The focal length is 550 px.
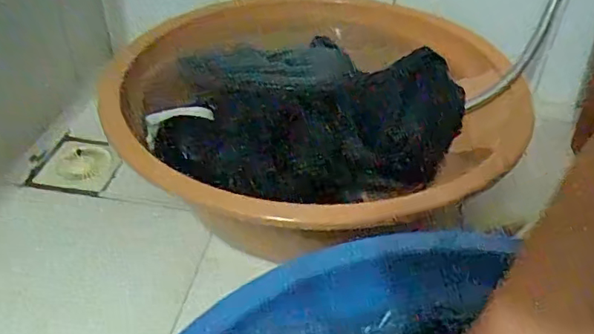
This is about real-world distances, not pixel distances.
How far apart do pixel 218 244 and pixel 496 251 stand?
321 millimetres

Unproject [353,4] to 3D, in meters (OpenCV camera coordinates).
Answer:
(0.090, -0.262, 0.884)

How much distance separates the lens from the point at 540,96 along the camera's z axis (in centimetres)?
90.6

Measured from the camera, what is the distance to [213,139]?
2.110 ft

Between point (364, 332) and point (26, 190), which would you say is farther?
point (26, 190)

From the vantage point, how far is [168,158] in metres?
0.639

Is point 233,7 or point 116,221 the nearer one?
point 116,221

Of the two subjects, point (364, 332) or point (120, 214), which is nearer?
point (364, 332)

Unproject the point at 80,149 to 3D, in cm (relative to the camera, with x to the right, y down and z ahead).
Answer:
(-31.4, -2.5, 79.6)

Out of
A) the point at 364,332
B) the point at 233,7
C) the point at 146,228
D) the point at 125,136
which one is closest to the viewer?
the point at 364,332

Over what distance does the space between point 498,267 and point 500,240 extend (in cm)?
2.8

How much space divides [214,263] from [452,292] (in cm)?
30.3

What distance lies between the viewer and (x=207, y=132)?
2.094 ft

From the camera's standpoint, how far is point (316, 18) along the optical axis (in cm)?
88.5

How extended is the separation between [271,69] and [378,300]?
405 millimetres

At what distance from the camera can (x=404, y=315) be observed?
41.4cm

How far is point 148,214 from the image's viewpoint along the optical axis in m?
0.666

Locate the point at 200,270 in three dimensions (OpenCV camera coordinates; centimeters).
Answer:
(-11.1, 11.9, 63.2)

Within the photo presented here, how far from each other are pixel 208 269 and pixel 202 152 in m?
0.137

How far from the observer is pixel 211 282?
0.629m

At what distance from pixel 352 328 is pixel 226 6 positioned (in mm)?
579

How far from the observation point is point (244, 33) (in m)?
0.883

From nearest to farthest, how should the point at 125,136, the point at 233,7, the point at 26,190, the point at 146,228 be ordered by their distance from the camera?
the point at 125,136 < the point at 146,228 < the point at 26,190 < the point at 233,7
